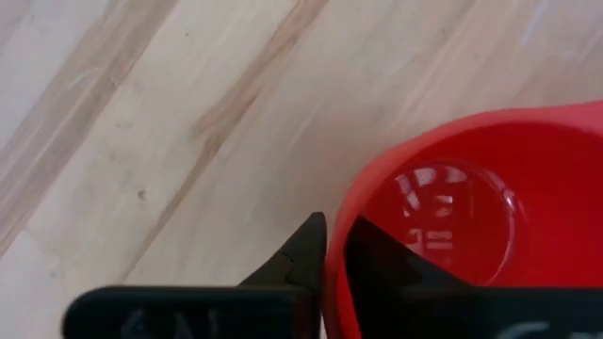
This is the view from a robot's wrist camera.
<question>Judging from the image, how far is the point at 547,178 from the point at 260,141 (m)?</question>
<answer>0.103</answer>
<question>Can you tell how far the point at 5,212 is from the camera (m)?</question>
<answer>0.126</answer>
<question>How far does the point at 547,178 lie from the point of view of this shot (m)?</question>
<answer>0.102</answer>
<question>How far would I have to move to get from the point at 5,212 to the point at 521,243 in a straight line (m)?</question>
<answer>0.208</answer>
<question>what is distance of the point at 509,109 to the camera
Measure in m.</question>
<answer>0.118</answer>
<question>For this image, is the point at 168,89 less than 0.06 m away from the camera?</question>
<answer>no</answer>
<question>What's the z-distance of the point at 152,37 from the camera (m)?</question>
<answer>0.122</answer>
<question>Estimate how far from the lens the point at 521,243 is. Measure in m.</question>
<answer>0.114</answer>
